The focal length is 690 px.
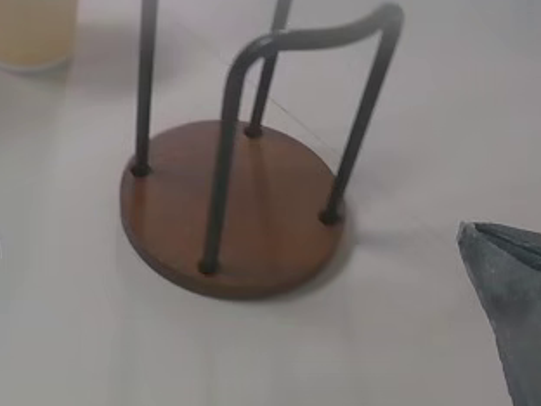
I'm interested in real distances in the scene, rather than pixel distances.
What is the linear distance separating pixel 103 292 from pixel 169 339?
3.5cm

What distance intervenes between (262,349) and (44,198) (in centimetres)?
12.4

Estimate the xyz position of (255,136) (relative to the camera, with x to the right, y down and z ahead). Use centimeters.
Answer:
(-0.8, -3.4, 35.1)

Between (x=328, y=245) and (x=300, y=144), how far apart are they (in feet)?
0.217

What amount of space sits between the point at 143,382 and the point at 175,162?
11.6 cm

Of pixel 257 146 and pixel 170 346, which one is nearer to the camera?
pixel 170 346

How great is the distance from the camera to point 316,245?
0.310 meters

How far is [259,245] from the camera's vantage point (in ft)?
0.993

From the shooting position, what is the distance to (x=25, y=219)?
0.301 meters

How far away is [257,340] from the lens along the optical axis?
28.0 cm

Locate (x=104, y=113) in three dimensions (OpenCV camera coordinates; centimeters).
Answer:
(-8.9, -4.8, 35.9)

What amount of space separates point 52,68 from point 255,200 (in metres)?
0.150

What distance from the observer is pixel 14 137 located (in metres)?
0.335

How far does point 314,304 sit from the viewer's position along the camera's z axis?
0.299 metres

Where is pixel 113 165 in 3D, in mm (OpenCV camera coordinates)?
(-78, -19, 334)

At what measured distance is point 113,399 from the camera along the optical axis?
0.816ft

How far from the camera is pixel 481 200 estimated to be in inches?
14.19

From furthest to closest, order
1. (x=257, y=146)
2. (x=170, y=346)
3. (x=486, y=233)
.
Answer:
(x=257, y=146), (x=170, y=346), (x=486, y=233)

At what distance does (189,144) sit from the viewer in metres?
0.342

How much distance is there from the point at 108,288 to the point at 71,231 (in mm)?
36

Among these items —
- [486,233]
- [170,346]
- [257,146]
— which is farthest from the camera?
[257,146]

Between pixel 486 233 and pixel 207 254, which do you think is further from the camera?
pixel 207 254
